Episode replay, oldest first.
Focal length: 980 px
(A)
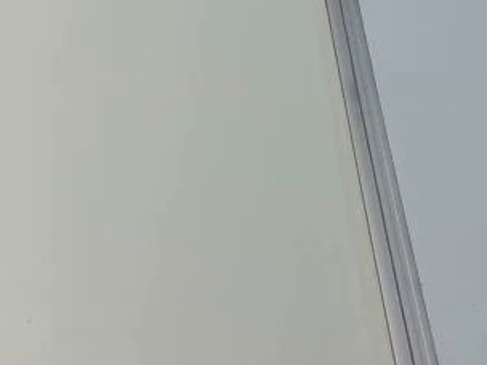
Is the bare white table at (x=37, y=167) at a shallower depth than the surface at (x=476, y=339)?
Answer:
no
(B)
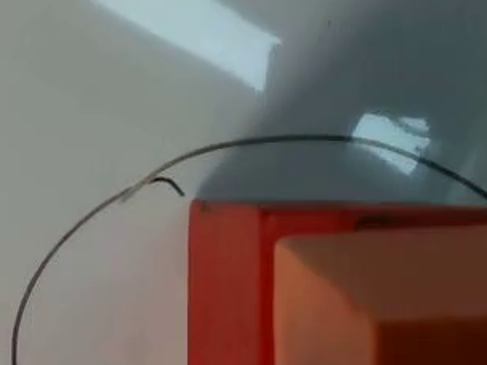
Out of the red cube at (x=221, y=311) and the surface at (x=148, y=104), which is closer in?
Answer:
the red cube at (x=221, y=311)
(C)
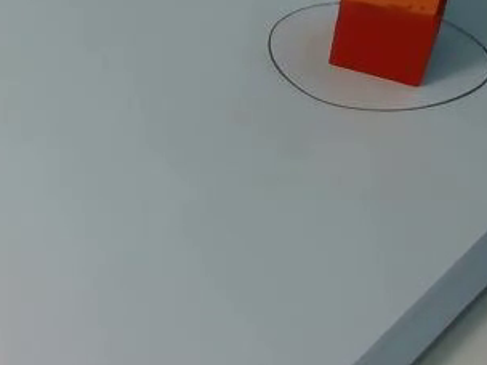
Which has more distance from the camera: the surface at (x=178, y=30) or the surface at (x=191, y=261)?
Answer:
the surface at (x=178, y=30)
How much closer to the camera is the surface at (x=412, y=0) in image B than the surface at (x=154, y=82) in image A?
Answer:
31.7 cm
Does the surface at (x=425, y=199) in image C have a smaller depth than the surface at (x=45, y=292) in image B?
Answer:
no
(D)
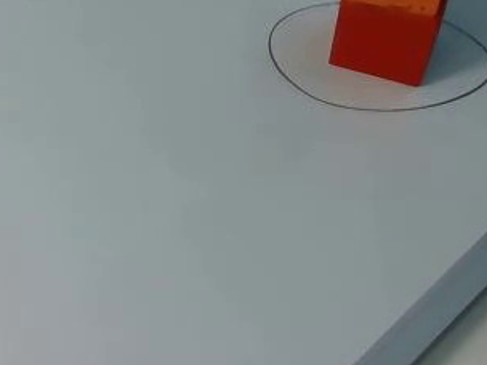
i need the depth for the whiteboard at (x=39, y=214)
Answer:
47.4 cm
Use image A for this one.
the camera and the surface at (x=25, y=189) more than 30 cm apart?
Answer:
yes
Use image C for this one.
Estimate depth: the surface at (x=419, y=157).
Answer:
50.4 cm
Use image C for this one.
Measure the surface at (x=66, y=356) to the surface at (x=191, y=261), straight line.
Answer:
7.3 cm
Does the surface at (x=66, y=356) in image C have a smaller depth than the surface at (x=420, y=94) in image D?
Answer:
yes
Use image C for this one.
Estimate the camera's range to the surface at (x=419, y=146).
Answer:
51.0 cm
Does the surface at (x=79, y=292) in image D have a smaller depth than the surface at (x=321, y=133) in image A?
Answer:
yes
